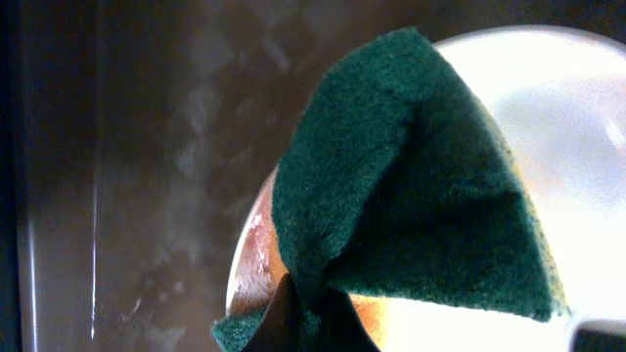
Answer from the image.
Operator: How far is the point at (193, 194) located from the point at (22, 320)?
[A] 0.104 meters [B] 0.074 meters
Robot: [B] 0.074 meters
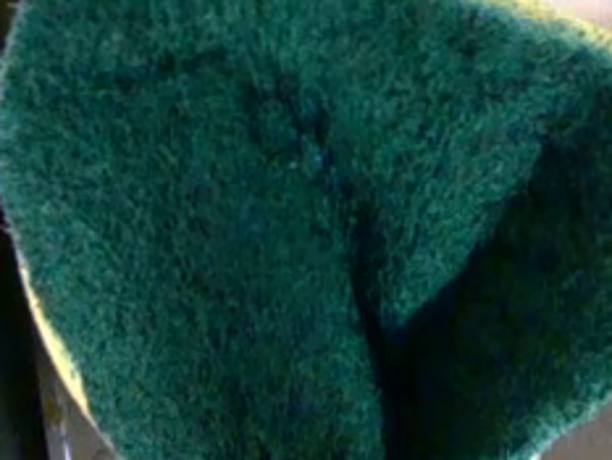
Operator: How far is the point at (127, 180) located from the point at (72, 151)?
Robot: 0.006 meters.
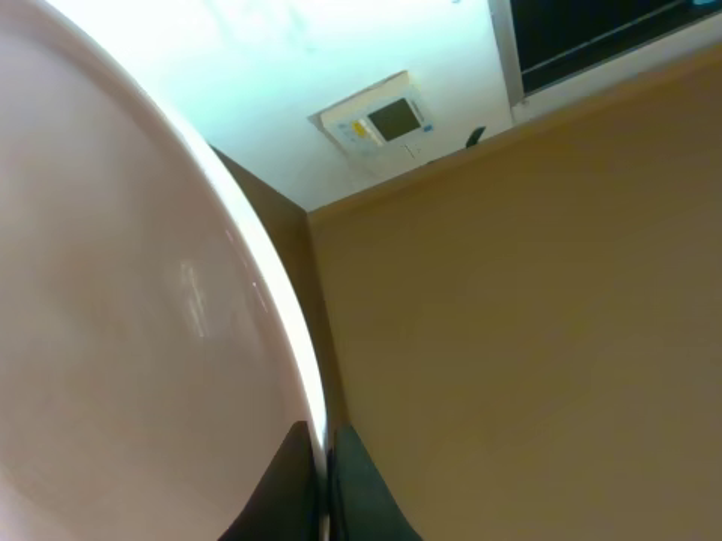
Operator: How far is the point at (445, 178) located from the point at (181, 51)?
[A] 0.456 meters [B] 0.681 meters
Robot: [A] 0.456 meters
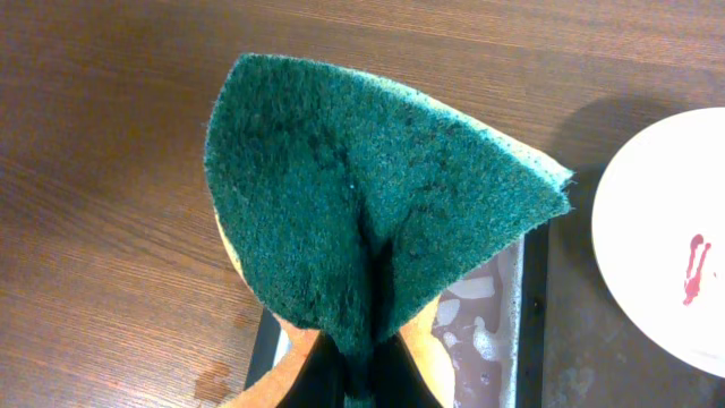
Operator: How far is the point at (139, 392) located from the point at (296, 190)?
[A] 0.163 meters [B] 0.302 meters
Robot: [B] 0.302 meters
